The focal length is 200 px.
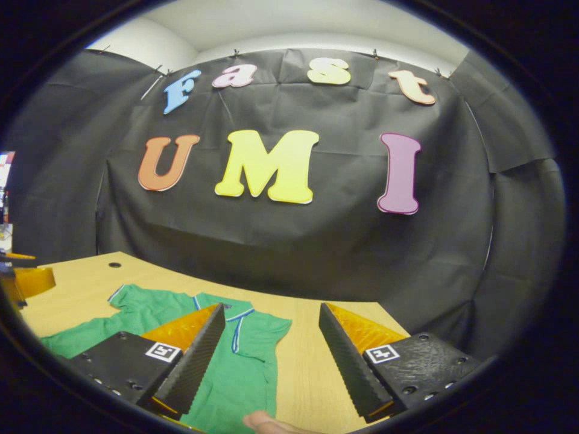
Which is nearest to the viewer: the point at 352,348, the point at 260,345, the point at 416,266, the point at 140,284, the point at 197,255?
the point at 352,348

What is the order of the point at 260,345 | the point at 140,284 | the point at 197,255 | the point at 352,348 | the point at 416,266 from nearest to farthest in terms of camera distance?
the point at 352,348 < the point at 260,345 < the point at 140,284 < the point at 416,266 < the point at 197,255

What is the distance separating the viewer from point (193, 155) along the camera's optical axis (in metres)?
0.670

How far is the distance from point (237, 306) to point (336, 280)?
33.6 centimetres

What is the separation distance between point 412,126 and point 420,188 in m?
0.282

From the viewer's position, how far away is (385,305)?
57.8 cm

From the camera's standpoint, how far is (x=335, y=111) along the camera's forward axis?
61.5 cm

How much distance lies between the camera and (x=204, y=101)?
2.217 feet

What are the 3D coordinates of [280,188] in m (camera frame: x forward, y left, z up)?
(0.623, 0.028, 0.106)

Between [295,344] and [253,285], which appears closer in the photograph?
[295,344]

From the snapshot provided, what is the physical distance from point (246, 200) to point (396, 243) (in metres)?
0.529

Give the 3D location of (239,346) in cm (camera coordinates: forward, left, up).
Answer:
(29.7, 9.6, -29.7)

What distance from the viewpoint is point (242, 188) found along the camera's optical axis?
0.640m

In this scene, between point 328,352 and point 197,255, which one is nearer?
point 328,352

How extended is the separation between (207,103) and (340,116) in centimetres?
58.3

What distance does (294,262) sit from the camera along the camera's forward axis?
0.617 metres

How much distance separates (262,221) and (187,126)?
1.979ft

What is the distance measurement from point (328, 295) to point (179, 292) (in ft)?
1.623

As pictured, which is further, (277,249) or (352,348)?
(277,249)

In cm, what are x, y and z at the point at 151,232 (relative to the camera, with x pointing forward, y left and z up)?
(65.1, 57.0, -6.9)

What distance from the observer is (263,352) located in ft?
0.947

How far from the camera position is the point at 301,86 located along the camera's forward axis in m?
0.628

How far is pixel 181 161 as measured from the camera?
0.665 m
